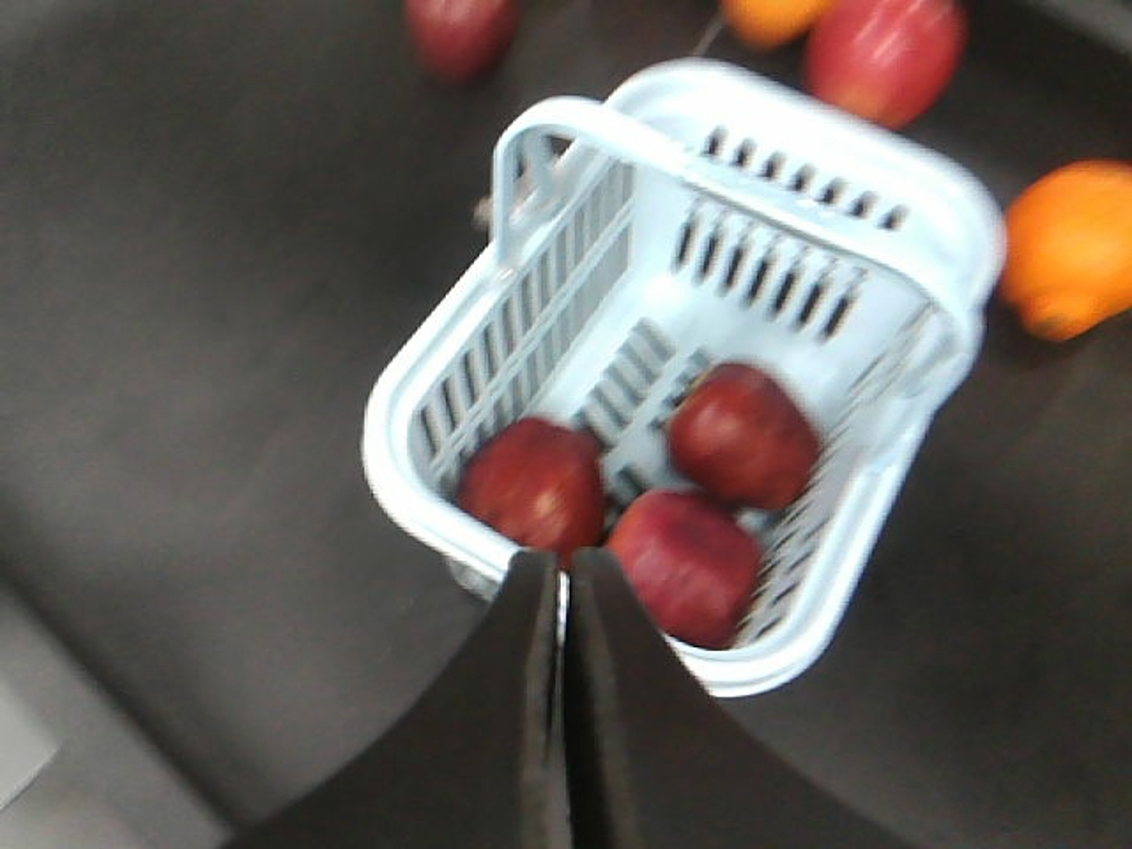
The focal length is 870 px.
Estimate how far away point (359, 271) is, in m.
0.562
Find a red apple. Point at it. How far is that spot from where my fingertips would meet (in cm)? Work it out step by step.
Where the fingertips would meet: at (567, 628), depth: about 12.0 cm
Red apple: at (690, 561), depth: about 40.1 cm
Ahead = object depth - fingertip depth = 40.1 - 12.0 = 28.1 cm
Right of the fingertips: about 5.7 cm
Down from the fingertips: about 3.9 cm
Total distance = sqrt(ahead^2 + right^2 + down^2) = sqrt(28.1^2 + 5.7^2 + 3.9^2) = 28.9 cm
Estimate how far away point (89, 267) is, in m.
0.552
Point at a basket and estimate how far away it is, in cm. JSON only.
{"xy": [871, 243], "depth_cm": 26.9}
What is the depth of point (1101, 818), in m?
0.426
